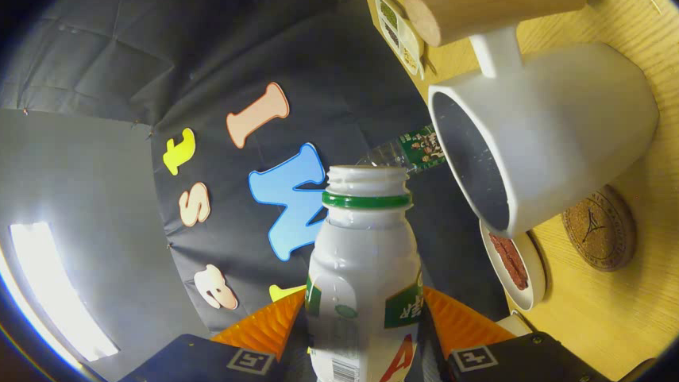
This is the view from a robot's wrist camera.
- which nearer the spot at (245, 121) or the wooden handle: The wooden handle
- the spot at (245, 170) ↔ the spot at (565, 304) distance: 0.984 m
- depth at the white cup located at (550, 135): 0.054 m
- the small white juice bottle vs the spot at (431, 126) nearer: The small white juice bottle
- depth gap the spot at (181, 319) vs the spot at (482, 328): 1.025 m
